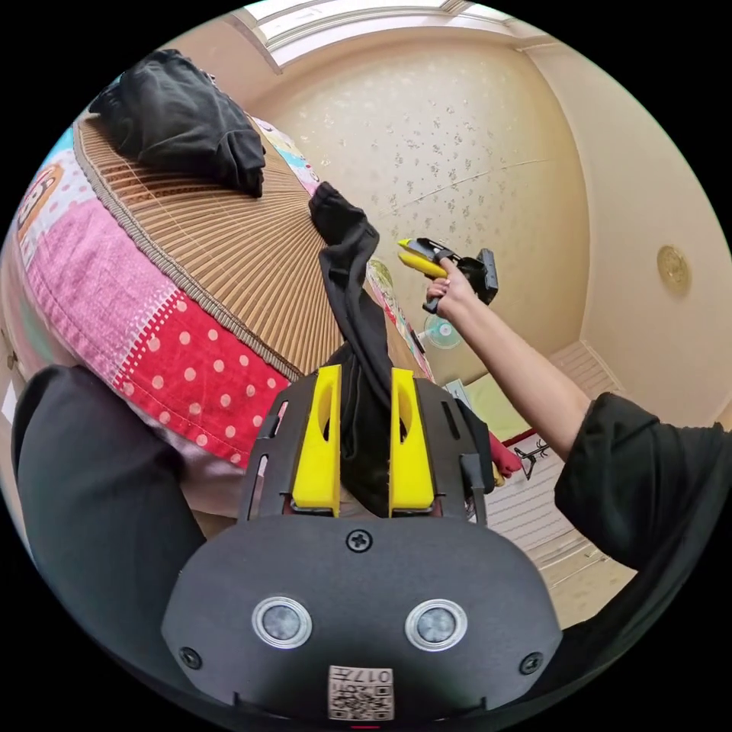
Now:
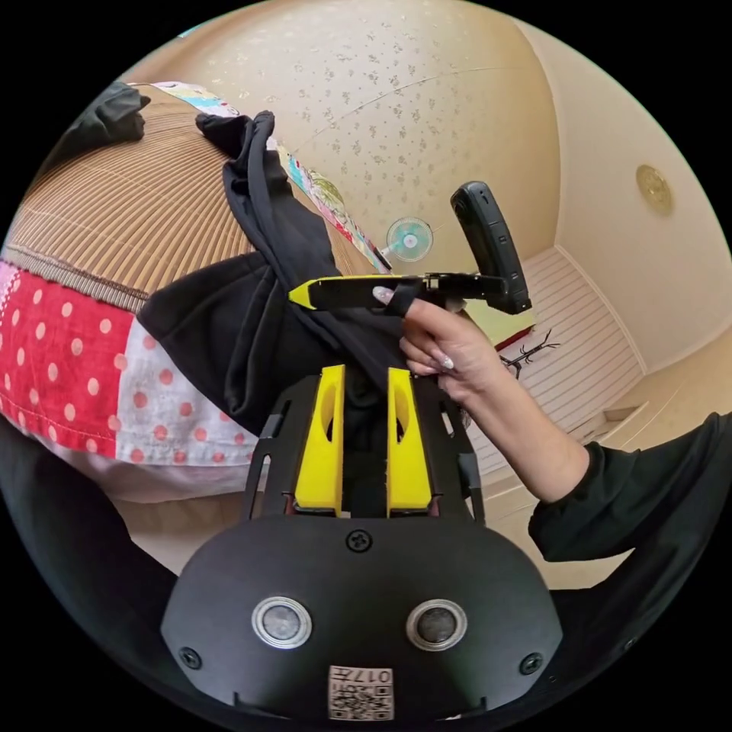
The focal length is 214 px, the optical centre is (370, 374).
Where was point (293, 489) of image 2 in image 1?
on the gripper
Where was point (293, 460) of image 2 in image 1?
on the gripper
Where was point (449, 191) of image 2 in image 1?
hidden
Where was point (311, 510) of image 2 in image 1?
on the gripper
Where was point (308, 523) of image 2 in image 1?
on the gripper
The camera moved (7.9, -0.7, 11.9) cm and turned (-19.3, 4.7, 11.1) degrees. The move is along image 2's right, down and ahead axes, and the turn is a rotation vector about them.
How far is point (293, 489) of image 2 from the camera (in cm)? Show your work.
In image 1: it moves with the camera, so can't triangulate
Depth by eye ≈ 6.3 cm
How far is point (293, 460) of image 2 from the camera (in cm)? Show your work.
In image 1: it moves with the camera, so can't triangulate
Depth by eye ≈ 7.1 cm
